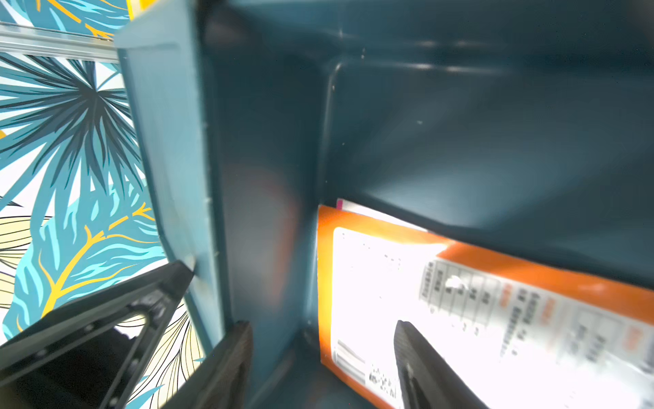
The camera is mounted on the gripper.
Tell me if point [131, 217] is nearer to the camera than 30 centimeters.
No

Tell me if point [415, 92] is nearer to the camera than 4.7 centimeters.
No

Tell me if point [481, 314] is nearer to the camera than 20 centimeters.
Yes

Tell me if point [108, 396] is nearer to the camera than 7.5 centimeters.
No

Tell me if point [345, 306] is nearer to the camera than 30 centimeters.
Yes

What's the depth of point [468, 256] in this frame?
84 millimeters

